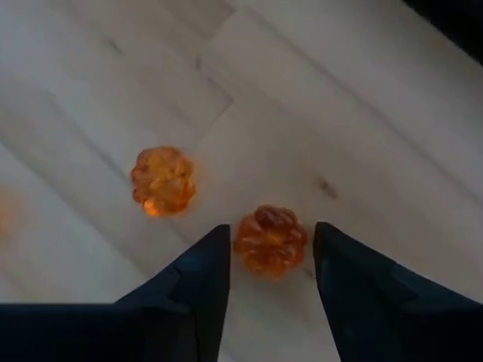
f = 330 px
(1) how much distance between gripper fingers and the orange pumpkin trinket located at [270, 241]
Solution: 0.4 centimeters.
